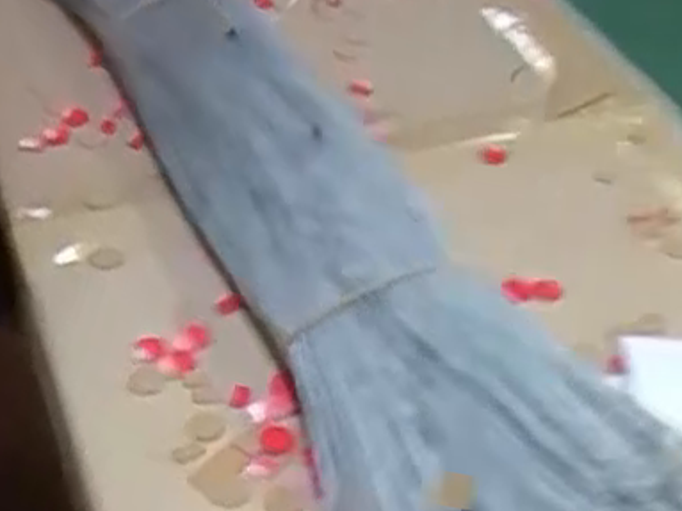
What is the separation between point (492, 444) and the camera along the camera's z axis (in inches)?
15.87

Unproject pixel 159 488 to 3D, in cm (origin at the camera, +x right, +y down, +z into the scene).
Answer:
(-6.3, 8.1, 42.9)

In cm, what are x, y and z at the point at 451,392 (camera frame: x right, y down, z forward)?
(3.8, 4.8, 42.1)

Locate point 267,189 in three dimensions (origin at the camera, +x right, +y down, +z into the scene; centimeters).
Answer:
(-3.0, -2.7, 51.0)

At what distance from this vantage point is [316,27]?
690mm

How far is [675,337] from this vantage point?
0.494 meters

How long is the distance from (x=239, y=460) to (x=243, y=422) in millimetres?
17

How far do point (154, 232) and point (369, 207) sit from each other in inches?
3.94

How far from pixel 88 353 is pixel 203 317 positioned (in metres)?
0.050

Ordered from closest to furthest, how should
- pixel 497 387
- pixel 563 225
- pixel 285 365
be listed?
pixel 497 387 < pixel 285 365 < pixel 563 225

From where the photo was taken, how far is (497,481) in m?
0.388

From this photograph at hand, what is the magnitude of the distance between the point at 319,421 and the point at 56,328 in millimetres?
122

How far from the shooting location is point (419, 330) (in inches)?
17.43

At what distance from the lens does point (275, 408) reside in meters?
0.459

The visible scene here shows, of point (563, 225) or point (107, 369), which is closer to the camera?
point (107, 369)

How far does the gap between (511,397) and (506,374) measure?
0.46 inches

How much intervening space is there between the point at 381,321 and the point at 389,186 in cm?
9.0

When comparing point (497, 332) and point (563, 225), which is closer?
point (497, 332)

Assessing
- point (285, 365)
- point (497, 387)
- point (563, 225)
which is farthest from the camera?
point (563, 225)

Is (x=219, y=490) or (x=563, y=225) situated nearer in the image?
(x=219, y=490)

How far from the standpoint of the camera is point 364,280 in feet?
1.550

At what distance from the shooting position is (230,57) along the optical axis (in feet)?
1.889

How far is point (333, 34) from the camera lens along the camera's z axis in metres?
0.681
